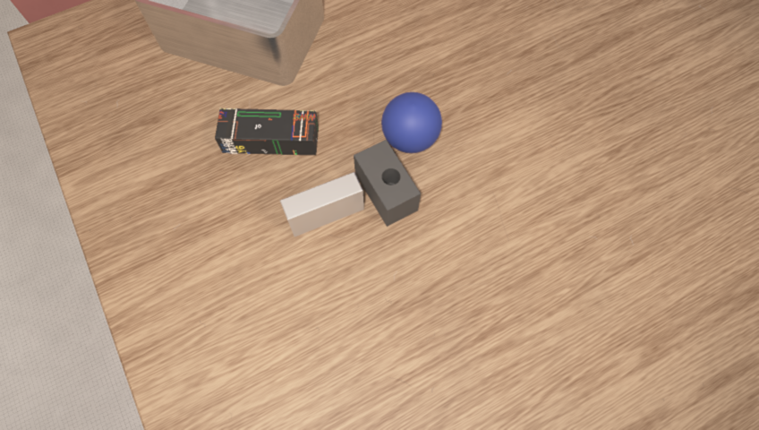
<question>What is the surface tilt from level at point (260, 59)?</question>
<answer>about 90°</answer>
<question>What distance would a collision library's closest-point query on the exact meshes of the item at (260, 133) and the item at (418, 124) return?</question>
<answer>about 0.062 m</answer>
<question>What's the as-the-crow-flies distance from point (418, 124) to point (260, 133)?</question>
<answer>about 0.146 m</answer>
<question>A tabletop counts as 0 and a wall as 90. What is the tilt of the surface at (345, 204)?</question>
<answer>about 90°</answer>
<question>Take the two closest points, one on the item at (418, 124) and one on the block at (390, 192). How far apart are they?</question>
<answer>about 0.005 m</answer>
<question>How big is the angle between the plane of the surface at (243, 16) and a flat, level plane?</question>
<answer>about 0°</answer>
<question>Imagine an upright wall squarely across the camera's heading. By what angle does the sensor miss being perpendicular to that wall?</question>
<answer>about 23°</answer>
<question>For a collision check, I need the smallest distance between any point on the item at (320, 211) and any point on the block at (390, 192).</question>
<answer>about 0.008 m</answer>
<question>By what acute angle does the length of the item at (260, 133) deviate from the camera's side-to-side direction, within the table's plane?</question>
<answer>about 2°</answer>
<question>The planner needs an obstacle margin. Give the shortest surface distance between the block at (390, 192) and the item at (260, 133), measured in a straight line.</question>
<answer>about 0.043 m</answer>
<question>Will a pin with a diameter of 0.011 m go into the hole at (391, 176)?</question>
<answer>yes</answer>
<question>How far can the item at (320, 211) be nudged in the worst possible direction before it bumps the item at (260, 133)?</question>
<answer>about 0.051 m</answer>
